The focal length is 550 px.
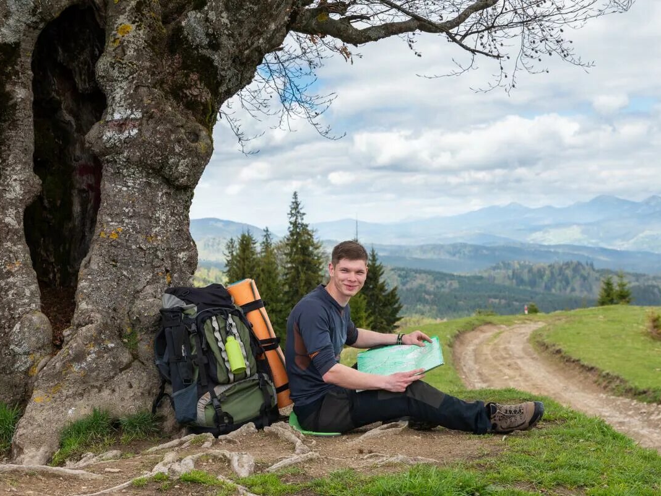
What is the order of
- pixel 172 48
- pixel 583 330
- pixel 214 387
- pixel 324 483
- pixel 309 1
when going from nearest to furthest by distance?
pixel 324 483
pixel 214 387
pixel 172 48
pixel 309 1
pixel 583 330

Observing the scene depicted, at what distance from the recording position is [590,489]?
5.23 metres

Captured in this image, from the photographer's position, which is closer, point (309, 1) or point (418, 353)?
point (418, 353)

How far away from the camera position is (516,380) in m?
21.9

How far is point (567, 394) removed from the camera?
19.7 m

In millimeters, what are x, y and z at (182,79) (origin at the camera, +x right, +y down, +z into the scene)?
(-2263, -2581, 8521)

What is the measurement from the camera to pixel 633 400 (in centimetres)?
1759

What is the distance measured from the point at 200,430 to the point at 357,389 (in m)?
2.04

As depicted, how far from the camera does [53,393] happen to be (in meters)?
7.04

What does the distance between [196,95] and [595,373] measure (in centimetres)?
1879

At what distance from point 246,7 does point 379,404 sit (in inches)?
245

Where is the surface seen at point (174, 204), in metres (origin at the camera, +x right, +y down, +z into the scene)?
(-2.35, -0.65, 8.40)

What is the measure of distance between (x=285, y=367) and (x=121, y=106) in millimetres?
4345

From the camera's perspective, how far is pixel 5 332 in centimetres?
755

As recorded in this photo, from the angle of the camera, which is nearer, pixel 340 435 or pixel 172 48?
pixel 340 435

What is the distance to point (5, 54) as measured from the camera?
7811mm

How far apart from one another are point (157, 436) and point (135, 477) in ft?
7.47

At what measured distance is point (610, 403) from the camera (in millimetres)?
17950

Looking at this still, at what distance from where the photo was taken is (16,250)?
25.4ft

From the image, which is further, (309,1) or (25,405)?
(309,1)

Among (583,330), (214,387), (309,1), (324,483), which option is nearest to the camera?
(324,483)

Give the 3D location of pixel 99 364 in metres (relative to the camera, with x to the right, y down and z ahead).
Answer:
(-3.05, 1.54, 7.36)

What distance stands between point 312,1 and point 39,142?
5501 mm
